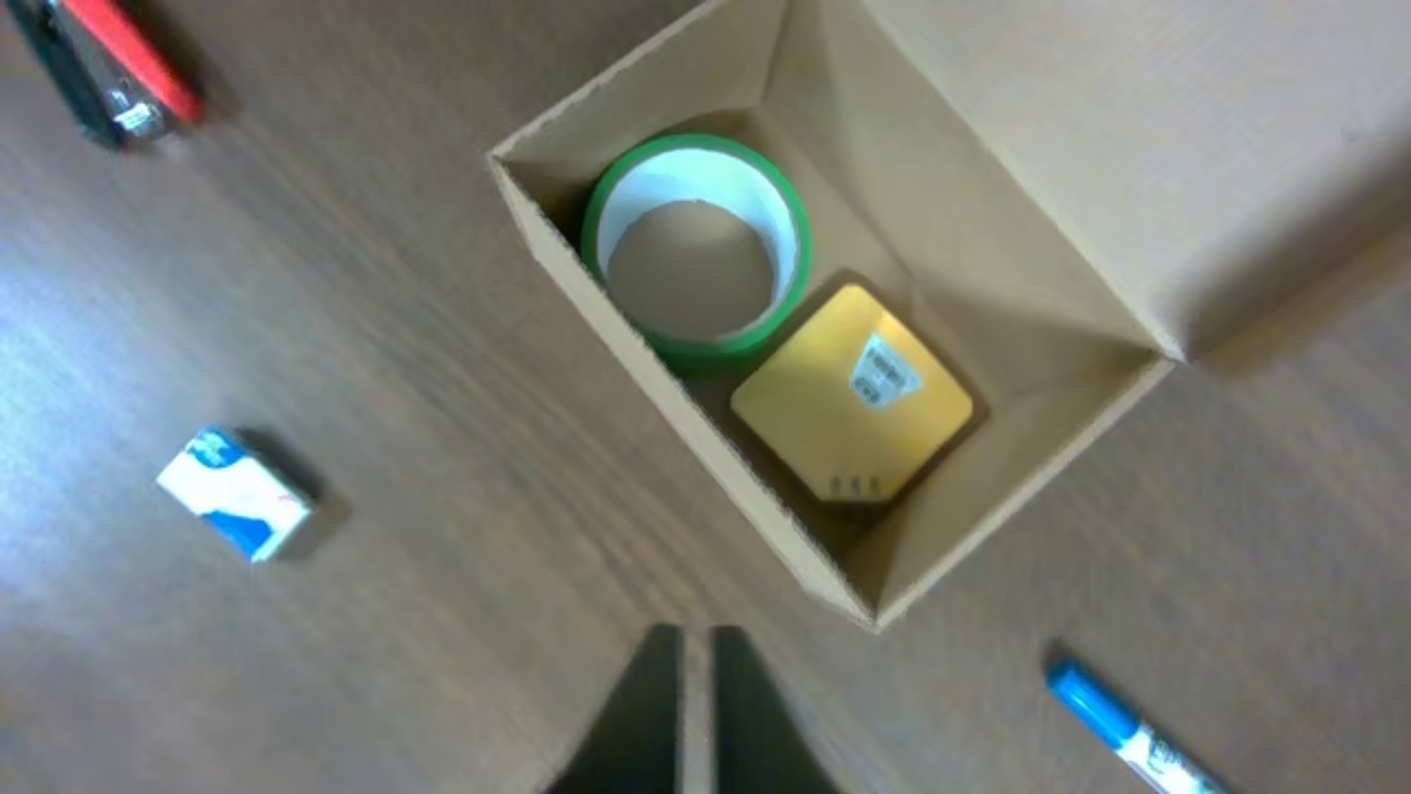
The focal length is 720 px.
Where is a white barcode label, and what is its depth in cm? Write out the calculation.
Pixel: (885, 376)
Edge pixels: (860, 357), (901, 397)
Size in pixels = √((901 - 860)² + (397 - 357)²) = 57 px
True size ≈ 2.5 cm
Depth = focal length × true size / size in pixels = 720 × 2.5 / 57 = 31.6 cm
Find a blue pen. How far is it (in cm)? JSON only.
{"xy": [1149, 753], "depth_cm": 30.0}
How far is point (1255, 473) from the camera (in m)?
0.336
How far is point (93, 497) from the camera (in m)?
0.298
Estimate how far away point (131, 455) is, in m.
0.302
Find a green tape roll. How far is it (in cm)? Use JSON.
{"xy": [708, 168], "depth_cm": 29.9}
